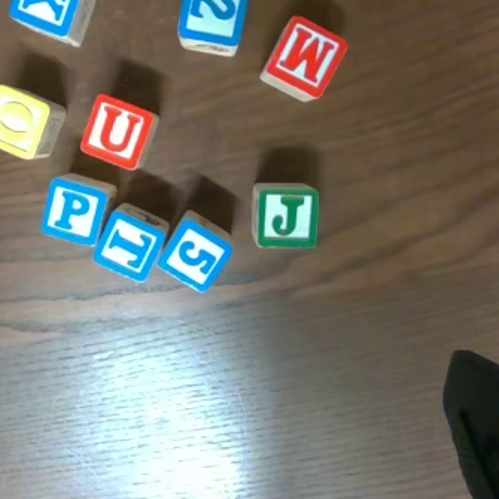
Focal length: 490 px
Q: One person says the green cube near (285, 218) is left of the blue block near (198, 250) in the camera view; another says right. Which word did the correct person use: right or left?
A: right
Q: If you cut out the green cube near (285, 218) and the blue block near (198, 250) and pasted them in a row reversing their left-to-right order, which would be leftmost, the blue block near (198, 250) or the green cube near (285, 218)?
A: the green cube
